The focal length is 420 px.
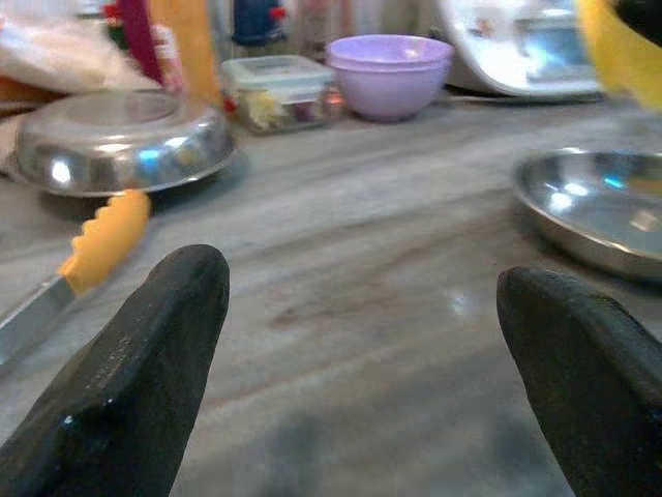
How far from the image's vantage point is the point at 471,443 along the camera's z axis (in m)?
0.16

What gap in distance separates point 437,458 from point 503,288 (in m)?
0.09

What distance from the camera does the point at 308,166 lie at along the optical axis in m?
0.38

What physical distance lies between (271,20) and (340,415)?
57.9cm

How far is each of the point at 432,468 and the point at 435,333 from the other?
6.8 centimetres

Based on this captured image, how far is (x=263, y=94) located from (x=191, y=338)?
39.5 cm

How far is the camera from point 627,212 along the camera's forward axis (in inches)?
11.11

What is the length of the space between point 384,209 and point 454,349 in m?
0.14

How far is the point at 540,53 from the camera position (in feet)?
1.70

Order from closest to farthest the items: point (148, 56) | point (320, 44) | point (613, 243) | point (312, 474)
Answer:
point (312, 474), point (613, 243), point (148, 56), point (320, 44)

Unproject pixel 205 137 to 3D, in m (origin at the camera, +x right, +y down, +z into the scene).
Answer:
(-0.102, -0.087, 0.331)

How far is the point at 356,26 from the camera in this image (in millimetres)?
636

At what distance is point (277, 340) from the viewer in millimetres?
202

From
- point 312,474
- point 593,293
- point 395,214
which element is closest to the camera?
point 593,293

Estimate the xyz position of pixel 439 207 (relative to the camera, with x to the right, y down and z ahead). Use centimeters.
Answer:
(7.8, -2.9, 31.0)

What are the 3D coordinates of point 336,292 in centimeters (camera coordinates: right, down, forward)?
(0.1, 2.5, 23.2)

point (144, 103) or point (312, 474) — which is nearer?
point (312, 474)

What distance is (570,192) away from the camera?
0.948 ft

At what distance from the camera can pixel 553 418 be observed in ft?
0.25

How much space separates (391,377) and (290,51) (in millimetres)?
526

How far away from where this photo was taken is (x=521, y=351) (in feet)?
0.29

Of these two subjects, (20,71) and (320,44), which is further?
(320,44)

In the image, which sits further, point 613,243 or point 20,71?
point 20,71
